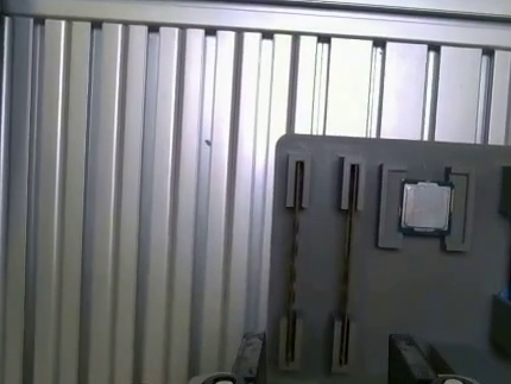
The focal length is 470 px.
### To get the CPU chip at column 427, row 207 to the grey parts holder at column 389, row 291, which way does it have to go in the frame: down or up?
Down.

### In terms of width, is the CPU chip at column 427, row 207 larger than 4.7 centimeters?
No.

### Without touching the camera, which way should the CPU chip at column 427, row 207 be moved sideways so that it's centred horizontally in the frame?
Left.

